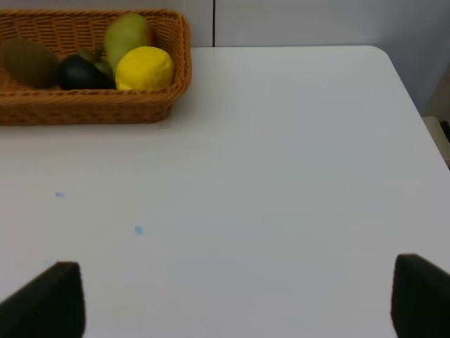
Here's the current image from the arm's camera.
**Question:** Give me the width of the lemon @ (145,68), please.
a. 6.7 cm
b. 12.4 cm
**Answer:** a.

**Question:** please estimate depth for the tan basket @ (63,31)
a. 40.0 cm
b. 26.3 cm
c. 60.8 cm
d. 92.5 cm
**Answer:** c.

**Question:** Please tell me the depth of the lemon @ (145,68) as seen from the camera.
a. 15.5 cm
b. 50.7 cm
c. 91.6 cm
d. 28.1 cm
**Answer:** b.

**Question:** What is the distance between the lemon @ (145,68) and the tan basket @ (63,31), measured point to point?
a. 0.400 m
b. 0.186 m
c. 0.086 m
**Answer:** b.

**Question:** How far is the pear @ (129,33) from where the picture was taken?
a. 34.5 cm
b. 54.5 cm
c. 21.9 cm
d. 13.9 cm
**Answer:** b.

